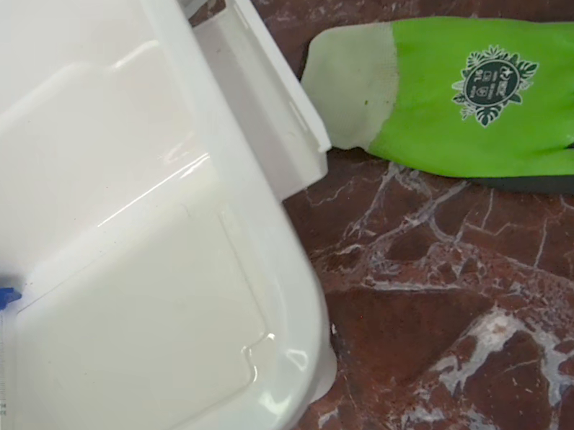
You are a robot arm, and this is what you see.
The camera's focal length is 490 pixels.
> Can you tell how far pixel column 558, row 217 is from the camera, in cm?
Around 29.0 cm.
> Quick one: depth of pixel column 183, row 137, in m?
Its depth is about 0.343 m.
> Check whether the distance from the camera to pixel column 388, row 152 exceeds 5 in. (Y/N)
Y
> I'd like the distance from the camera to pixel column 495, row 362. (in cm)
It's 27.4 cm away.
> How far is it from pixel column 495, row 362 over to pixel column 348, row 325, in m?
0.080 m
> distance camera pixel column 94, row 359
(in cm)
Somewhere near 33.7 cm.
